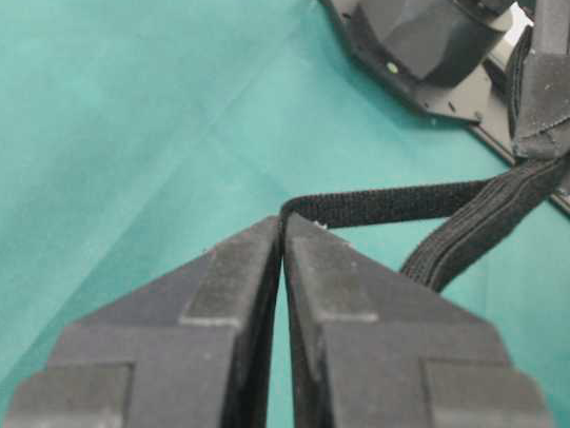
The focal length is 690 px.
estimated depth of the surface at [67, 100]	403 millimeters
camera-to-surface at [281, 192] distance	471 millimeters
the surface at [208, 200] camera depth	425 millimeters
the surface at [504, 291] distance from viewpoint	568 millimeters
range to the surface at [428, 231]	550 millimeters
